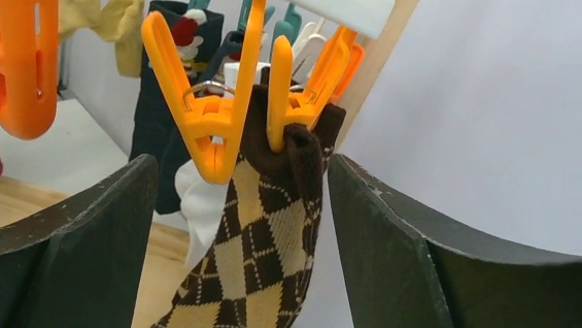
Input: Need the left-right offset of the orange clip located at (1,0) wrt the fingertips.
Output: Left 2.2 inches.
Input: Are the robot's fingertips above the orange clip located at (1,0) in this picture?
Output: No.
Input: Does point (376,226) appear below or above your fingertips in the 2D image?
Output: Below.
